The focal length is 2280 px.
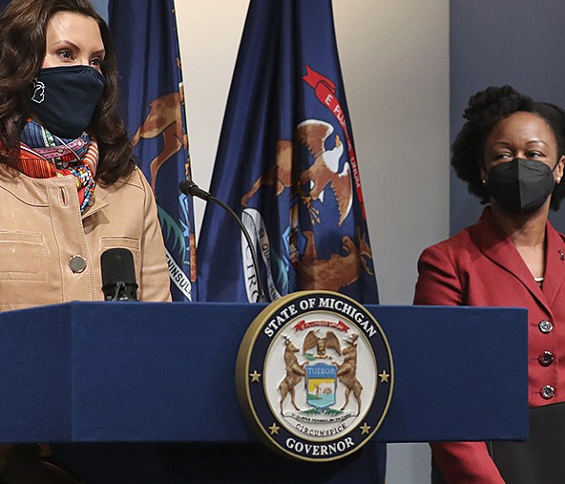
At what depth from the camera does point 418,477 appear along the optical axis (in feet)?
26.9

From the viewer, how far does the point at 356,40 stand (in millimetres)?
8247

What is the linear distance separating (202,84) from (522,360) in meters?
4.61

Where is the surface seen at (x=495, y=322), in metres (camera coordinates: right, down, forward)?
(0.29, 0.11, 3.10)

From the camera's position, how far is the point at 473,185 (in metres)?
6.57

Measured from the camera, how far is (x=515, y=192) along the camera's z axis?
19.2ft

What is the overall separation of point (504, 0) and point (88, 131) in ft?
13.2

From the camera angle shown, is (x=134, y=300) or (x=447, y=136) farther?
(x=447, y=136)

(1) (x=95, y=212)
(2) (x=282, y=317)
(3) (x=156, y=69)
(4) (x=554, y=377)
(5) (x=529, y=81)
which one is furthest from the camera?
(5) (x=529, y=81)

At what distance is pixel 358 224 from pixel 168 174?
2.71 ft

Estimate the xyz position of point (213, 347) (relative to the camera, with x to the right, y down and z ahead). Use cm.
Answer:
(-9, 13, 281)

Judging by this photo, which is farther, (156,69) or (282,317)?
(156,69)

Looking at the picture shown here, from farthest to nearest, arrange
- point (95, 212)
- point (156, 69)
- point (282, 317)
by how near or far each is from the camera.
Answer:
point (156, 69) → point (95, 212) → point (282, 317)

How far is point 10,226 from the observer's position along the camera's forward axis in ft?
13.3

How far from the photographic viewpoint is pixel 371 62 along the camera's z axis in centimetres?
829

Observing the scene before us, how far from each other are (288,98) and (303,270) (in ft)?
1.76

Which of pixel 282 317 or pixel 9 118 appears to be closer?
pixel 282 317

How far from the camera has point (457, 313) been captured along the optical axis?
3064mm

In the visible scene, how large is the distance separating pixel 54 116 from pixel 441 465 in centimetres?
163

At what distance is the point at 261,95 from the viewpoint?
7130 millimetres

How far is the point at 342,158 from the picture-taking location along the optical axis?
7007 millimetres

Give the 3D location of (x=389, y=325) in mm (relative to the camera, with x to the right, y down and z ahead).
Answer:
(140, 108, 2983)

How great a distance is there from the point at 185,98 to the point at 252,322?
484 cm
